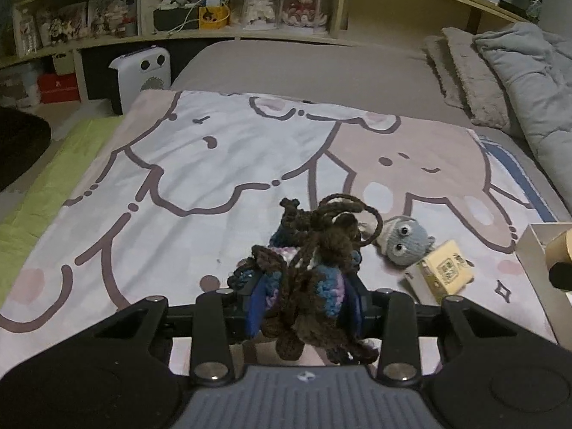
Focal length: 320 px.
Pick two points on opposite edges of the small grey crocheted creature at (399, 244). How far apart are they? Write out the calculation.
Actual size ~ 5.4 cm
Endpoints: (386, 258), (419, 224)
Apparent size = sqrt((419 - 386)**2 + (258 - 224)**2) = 47 px
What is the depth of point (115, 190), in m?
0.36
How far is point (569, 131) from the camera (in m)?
0.56
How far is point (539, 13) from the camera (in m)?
1.03
